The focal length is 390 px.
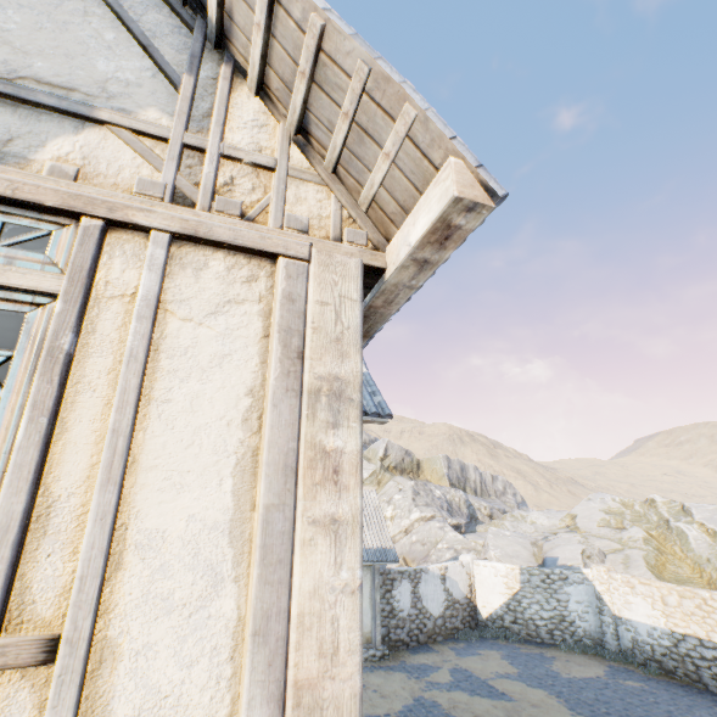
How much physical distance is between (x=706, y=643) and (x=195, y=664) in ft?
60.4

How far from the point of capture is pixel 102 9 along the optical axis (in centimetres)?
259

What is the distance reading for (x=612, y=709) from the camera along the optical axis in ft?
36.7

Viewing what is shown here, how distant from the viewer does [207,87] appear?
268cm

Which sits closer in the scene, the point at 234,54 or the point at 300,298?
the point at 300,298

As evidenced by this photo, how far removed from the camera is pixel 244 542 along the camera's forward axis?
1728 millimetres

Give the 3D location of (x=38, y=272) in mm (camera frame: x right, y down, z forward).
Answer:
(-1493, -402, 1816)

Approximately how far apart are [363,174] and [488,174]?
0.89m

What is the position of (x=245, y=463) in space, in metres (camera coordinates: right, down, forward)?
(-0.54, 0.50, 1.84)

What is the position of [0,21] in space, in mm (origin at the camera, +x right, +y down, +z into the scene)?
(-2091, -1967, 2309)

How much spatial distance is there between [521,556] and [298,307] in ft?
75.5

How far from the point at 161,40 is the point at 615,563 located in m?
24.3

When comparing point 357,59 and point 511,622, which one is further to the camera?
point 511,622

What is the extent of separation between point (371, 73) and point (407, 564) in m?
27.7

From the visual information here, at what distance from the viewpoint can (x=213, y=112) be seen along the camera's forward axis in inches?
102

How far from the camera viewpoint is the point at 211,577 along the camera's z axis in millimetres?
1640

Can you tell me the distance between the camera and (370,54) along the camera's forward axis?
6.93 feet

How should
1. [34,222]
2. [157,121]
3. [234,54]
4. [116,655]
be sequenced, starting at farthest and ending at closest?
[234,54] → [157,121] → [34,222] → [116,655]

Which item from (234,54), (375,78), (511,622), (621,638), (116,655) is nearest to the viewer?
(116,655)

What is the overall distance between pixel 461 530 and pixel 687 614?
17.9 m

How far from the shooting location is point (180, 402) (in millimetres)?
1836

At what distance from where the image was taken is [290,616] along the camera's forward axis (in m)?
1.68
